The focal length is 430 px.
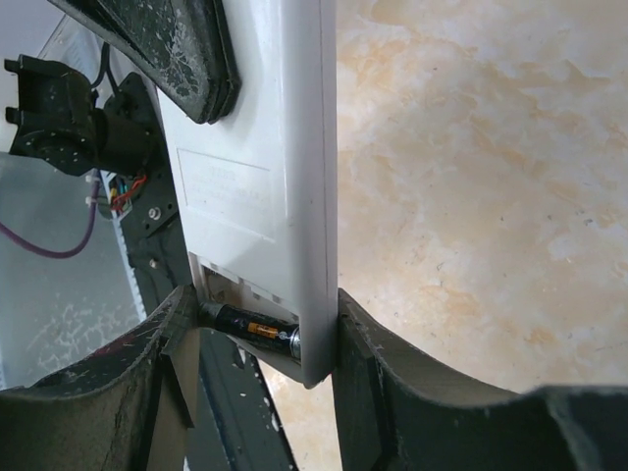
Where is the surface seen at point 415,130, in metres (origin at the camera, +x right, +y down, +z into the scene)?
(0.073, -0.077, 0.315)

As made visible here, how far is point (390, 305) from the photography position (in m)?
0.314

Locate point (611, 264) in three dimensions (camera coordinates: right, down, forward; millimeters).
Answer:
(166, 16, 250)

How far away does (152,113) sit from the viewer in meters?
0.463

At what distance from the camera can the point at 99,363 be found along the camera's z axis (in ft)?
0.258

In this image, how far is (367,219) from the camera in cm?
32.8

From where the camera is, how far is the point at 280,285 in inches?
4.19

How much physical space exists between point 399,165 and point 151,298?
0.956 ft

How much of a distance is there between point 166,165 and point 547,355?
0.377 m

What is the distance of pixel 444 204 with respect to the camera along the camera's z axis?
30.0 centimetres

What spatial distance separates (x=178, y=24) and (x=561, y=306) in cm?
26.1

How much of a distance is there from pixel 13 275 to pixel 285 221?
707 mm

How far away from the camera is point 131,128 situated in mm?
434

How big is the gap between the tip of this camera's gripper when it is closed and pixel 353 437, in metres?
0.059

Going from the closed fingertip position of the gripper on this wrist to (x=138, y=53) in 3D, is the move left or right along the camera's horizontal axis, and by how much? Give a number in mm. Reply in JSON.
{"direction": "left", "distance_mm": 23}

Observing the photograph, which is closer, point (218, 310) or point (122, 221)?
point (218, 310)

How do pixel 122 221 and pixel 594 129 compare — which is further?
pixel 122 221

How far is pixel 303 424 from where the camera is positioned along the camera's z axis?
1.120 ft

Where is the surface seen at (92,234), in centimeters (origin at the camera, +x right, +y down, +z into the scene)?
(-28.1, -0.2, 51.5)

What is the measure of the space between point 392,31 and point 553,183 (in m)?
0.163

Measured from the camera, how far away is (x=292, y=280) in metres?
0.103

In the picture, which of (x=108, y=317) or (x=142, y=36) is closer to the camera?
(x=142, y=36)

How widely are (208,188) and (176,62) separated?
0.034 meters

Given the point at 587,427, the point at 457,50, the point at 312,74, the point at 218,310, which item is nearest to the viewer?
the point at 587,427

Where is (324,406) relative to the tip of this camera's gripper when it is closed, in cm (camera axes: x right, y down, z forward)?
(2.4, 11.3, 18.6)

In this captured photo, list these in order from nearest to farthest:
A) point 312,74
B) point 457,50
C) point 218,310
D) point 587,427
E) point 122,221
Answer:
point 587,427 < point 312,74 < point 218,310 < point 457,50 < point 122,221

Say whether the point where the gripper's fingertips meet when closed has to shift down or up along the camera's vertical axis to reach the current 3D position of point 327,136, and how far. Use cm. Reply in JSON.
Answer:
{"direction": "up", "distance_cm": 4.2}
